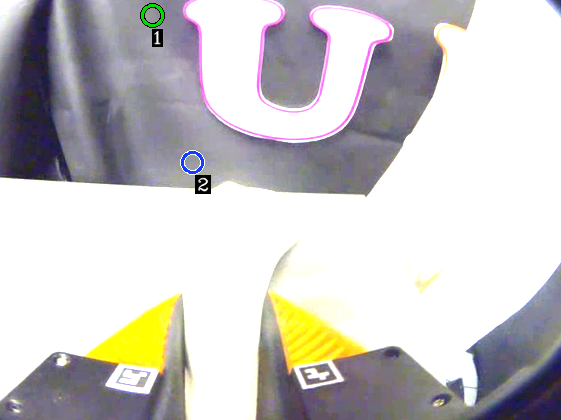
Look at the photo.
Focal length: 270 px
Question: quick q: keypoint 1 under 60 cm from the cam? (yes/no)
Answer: Yes.

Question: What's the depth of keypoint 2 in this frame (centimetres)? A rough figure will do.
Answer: 50

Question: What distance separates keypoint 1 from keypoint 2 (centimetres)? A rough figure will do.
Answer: 33

